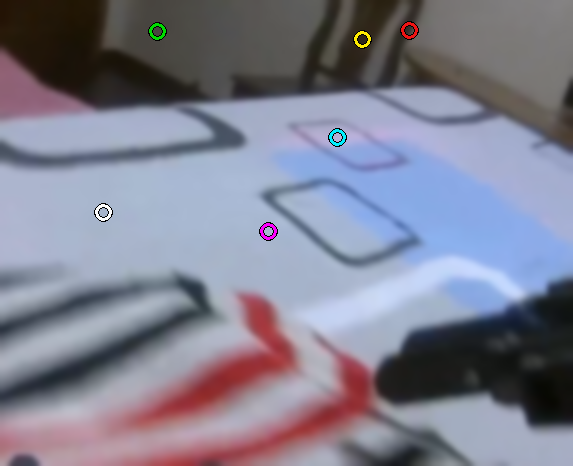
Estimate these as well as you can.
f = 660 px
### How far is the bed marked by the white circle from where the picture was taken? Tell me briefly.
The bed marked by the white circle sits about 43 centimetres away.

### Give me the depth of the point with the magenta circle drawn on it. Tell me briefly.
The camera is 48 centimetres from the point with the magenta circle drawn on it.

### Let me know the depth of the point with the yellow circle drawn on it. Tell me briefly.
Its depth is about 244 centimetres.

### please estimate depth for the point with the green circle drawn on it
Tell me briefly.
324 centimetres or so.

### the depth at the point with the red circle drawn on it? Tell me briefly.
Its depth is about 232 centimetres.

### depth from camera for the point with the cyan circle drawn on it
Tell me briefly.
Roughly 72 centimetres.

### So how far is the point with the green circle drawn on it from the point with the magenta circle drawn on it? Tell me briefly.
Roughly 301 centimetres in a straight line.

